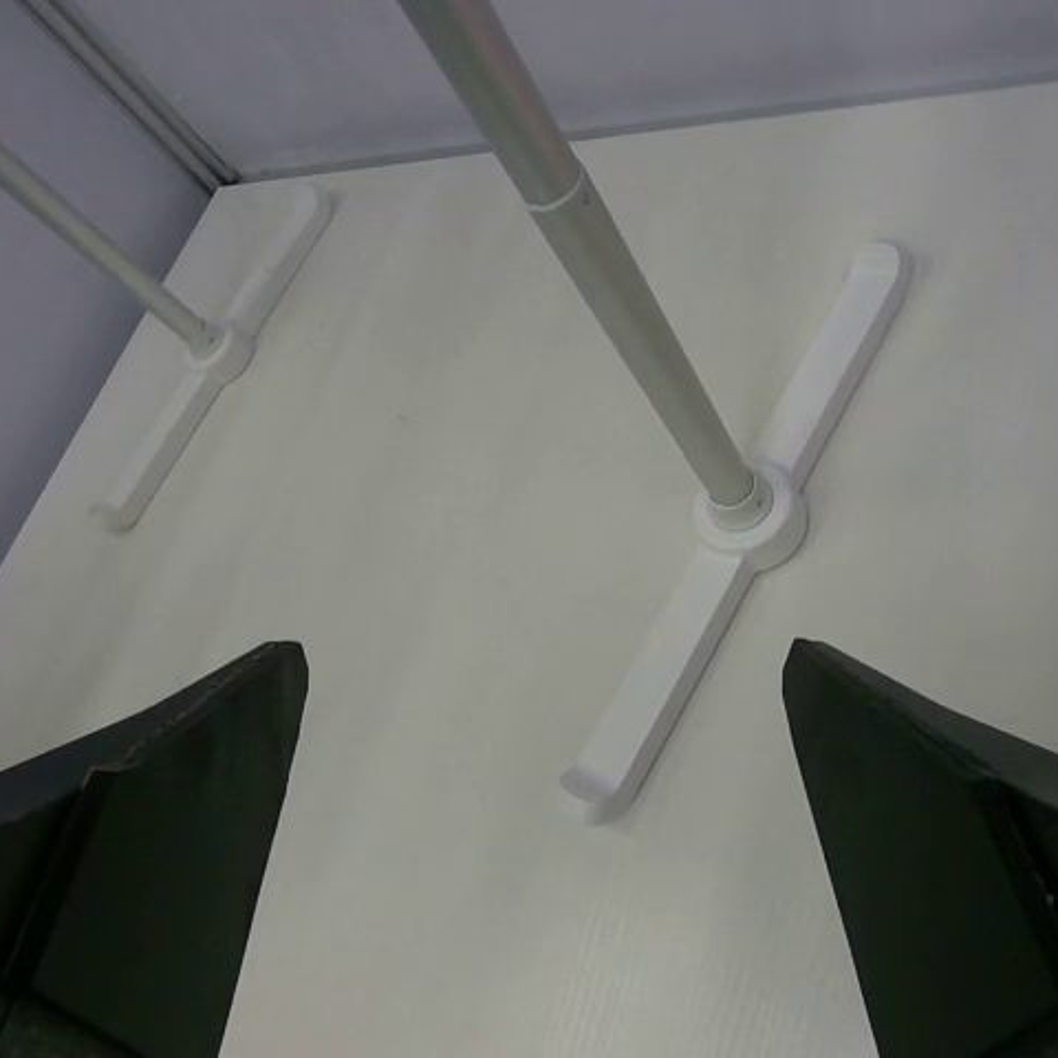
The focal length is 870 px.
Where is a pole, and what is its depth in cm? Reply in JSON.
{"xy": [662, 369], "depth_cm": 36.0}
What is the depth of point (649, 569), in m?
0.503
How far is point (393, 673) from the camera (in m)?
0.549
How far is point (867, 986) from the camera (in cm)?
11.4
